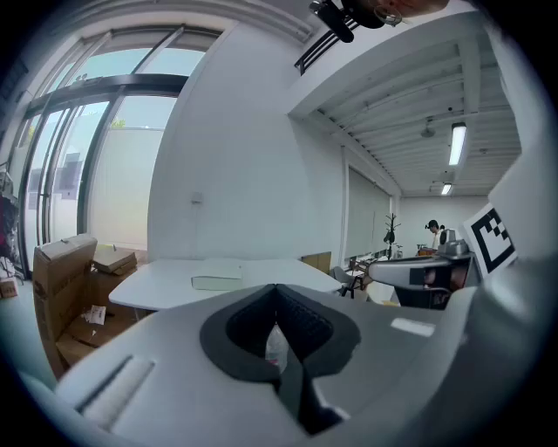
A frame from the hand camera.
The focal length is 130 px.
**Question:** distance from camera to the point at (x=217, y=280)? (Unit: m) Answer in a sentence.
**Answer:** The point at (x=217, y=280) sits 0.56m from the camera.

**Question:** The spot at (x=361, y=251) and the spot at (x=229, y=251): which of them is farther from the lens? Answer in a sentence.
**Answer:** Between the spot at (x=361, y=251) and the spot at (x=229, y=251), the greater distance from the camera belongs to the spot at (x=361, y=251).

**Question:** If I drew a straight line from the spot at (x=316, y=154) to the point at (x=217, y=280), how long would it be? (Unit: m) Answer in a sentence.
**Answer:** A string stretched from the spot at (x=316, y=154) to the point at (x=217, y=280) would measure 1.80m.

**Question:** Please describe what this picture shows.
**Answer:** A wide-angle view from a gripper shows a bright indoor workspace with white tables, tall windows on the left, cardboard boxes, and a person in the background.

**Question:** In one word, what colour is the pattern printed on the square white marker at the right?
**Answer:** Black

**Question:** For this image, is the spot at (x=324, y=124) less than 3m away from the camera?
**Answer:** Yes

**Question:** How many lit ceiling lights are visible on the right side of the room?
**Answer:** Two lights

